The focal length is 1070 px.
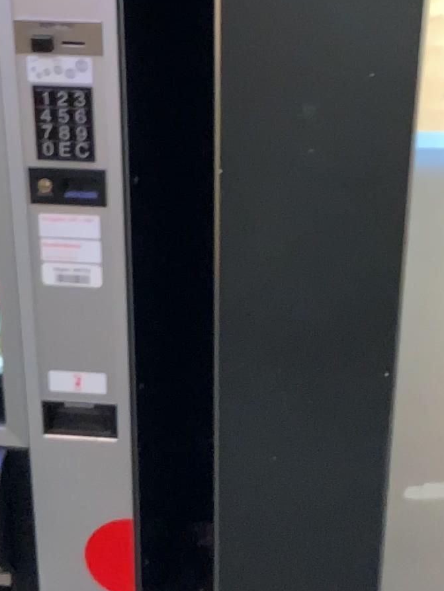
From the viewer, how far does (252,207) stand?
1340 millimetres

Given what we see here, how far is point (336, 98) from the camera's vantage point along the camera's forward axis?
1272mm

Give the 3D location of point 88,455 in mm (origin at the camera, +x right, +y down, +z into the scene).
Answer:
(-231, 276, 1856)

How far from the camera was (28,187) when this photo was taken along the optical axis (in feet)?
5.37

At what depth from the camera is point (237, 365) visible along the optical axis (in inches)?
56.6

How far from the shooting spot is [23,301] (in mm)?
1714

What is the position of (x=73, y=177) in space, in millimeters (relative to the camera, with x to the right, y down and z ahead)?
(-228, -181, 1624)

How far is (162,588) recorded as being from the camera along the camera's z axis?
7.16ft

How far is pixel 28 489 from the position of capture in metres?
1.87

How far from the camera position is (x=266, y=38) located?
49.1 inches

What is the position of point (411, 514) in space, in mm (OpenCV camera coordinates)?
(435, 505, 2492)

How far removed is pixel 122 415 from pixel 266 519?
0.41 metres

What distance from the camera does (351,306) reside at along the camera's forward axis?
4.60ft
